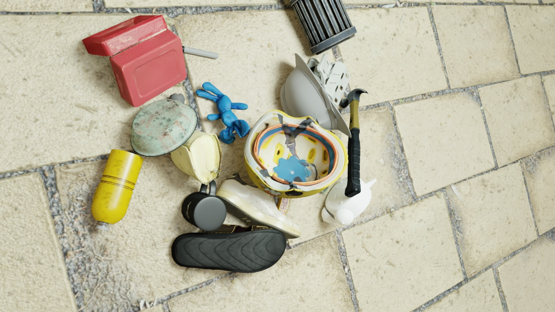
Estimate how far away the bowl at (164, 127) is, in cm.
86.4
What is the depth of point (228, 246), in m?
0.904
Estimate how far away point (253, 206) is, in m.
0.956
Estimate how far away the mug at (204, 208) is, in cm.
91.1
